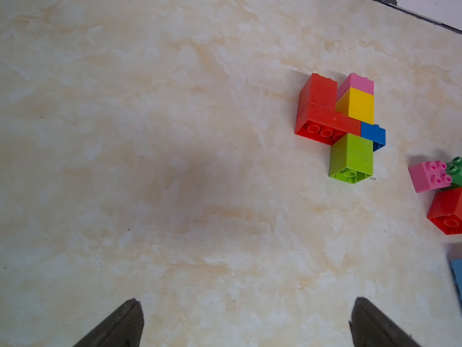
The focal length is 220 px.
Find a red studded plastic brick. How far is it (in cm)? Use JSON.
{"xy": [455, 211], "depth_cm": 24.4}
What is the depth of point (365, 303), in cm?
8.9
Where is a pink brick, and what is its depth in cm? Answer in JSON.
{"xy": [429, 178], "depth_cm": 26.4}
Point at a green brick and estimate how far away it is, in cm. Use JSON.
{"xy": [351, 151], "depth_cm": 23.2}
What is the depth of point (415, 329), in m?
0.23
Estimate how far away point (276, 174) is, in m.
0.24
